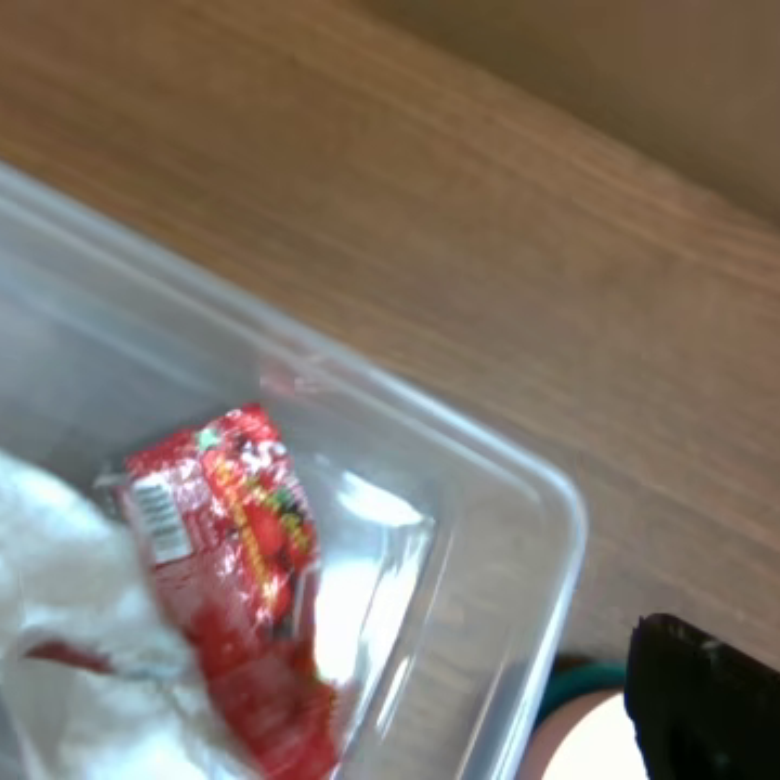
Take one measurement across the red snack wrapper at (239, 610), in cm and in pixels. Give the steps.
Physical span ≈ 5.6 cm
Edge pixels: (183, 634), (317, 578)
Span in the image = √((317 - 183)² + (634 - 578)²) = 145 px
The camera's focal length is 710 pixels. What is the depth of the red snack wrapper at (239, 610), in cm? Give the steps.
Distance = focal length · physical span / span in the image = 710 · 5.6 / 145 = 27.4 cm
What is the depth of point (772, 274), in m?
0.36
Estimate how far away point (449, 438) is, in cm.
22.5
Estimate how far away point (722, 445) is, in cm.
34.3
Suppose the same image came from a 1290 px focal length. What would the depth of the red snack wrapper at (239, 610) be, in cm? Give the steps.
Distance = focal length · physical span / span in the image = 1290 · 5.6 / 145 = 49.8 cm
